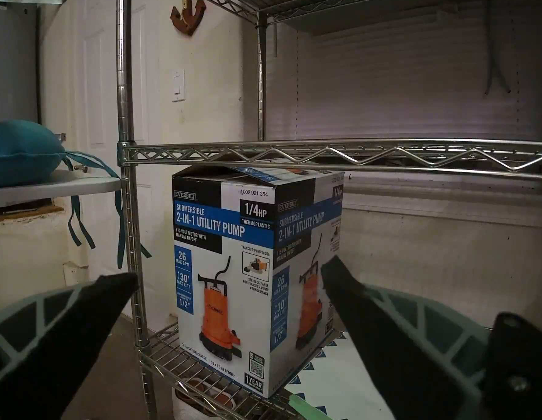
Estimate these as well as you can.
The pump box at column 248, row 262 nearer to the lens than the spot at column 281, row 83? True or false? True
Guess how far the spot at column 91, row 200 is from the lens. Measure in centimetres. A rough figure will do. Roughly 164 cm
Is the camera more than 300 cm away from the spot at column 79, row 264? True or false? False
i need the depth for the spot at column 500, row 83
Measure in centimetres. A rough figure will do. Roughly 64 cm
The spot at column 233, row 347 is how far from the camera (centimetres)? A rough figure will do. Roughly 46 cm
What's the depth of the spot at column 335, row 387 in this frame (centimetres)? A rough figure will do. Roughly 42 cm
